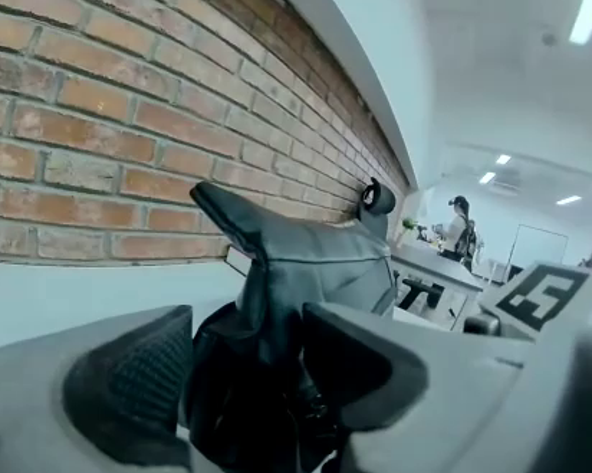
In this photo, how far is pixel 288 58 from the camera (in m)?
0.457

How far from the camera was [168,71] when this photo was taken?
25.9cm

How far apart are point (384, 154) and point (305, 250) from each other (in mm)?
1461

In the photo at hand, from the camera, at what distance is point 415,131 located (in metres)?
1.275

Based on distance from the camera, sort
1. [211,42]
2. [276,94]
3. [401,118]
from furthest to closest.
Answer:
[401,118]
[276,94]
[211,42]

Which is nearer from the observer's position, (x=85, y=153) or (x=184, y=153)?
(x=85, y=153)

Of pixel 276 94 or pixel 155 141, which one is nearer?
pixel 155 141

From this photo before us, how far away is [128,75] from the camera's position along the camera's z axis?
0.212 metres

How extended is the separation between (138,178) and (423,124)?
1.737m

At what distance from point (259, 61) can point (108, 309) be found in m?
0.574

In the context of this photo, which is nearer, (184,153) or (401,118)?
(184,153)

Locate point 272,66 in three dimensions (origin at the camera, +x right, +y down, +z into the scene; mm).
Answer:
(-42, -410, 429)

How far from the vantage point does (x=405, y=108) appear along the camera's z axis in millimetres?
957

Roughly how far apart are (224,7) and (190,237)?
19.56 inches

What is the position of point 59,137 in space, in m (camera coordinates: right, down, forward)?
(-0.324, -0.129, 0.170)

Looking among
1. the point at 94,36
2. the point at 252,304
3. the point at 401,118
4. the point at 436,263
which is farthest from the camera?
the point at 436,263

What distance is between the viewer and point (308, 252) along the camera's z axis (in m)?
0.127

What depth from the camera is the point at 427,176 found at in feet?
7.965

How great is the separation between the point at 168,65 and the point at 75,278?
392 mm

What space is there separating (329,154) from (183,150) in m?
0.569

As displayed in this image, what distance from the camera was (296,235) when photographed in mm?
125

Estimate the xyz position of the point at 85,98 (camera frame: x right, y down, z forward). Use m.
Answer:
(-0.294, -0.191, 0.178)

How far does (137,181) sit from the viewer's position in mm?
292
